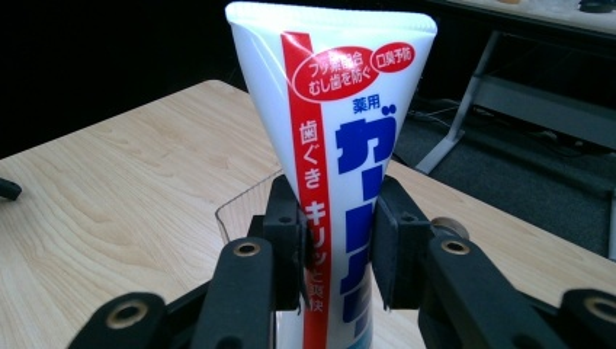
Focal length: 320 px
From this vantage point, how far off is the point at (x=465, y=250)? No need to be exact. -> 7 cm
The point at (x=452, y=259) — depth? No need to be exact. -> 6 cm
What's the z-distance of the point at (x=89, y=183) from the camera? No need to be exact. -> 42 cm
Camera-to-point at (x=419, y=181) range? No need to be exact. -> 46 cm
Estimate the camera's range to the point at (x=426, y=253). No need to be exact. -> 7 cm
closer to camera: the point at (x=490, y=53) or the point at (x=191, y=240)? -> the point at (x=191, y=240)
